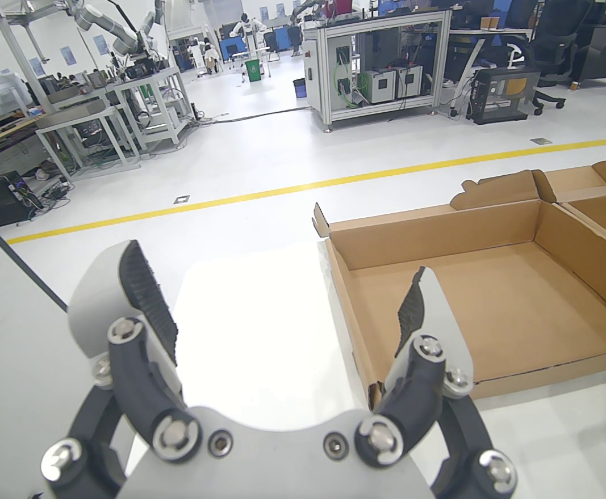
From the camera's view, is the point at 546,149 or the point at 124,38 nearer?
the point at 546,149

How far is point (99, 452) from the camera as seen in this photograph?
61 mm

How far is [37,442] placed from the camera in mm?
344

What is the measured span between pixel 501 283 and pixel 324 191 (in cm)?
170.8

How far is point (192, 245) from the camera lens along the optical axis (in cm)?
171.6

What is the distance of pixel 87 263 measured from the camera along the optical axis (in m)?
1.692

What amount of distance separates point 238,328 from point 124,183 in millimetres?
3029

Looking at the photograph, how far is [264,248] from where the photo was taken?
5.318ft

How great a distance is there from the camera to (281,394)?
0.964ft

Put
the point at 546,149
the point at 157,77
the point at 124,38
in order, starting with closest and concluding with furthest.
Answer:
the point at 546,149 → the point at 124,38 → the point at 157,77

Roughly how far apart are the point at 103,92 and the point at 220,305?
382.3 cm

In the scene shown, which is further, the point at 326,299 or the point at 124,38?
the point at 124,38

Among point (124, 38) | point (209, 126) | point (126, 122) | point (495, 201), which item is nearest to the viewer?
point (495, 201)

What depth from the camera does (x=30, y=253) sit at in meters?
1.890

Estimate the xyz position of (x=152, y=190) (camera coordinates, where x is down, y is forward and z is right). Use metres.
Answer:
(-0.569, 2.455, -1.432)

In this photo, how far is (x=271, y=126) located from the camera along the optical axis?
333.9cm

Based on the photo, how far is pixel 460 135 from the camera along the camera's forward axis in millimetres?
2484

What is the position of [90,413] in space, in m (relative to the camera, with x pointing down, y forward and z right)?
(0.047, 0.068, -0.061)

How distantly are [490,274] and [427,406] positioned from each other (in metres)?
0.386

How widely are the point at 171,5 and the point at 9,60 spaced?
3.114 metres

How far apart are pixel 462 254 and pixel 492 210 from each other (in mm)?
75

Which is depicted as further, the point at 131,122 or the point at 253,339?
the point at 131,122

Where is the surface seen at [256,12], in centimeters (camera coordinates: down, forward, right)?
(-479.1, 528.6, -91.2)
